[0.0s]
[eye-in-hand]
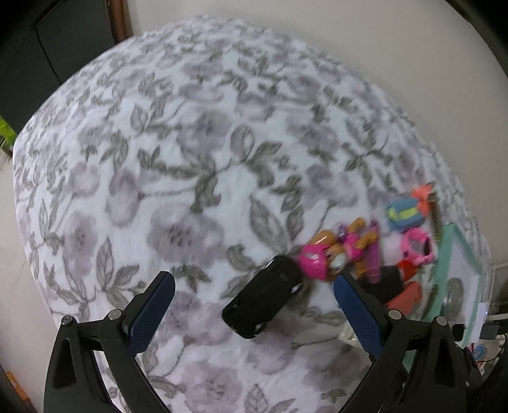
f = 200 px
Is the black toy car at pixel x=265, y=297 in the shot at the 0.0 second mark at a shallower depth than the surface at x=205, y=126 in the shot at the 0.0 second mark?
yes
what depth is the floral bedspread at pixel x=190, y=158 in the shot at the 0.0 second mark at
19.1 centimeters
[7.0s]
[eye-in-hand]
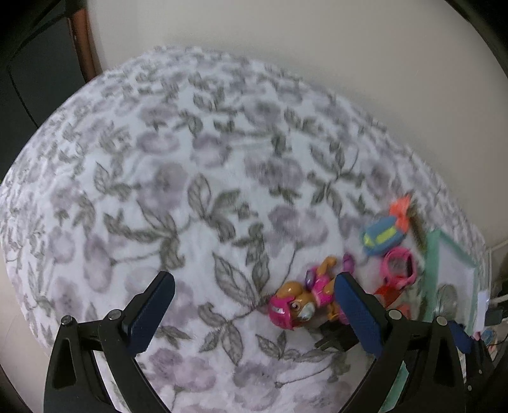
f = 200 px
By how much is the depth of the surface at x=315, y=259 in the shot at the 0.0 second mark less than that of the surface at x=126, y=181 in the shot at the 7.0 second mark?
5.2 centimeters
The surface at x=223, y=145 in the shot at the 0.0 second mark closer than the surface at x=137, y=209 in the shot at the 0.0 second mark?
no
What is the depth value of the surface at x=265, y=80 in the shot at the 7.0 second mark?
31.6 centimeters
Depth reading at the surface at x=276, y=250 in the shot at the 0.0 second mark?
17.8 centimeters
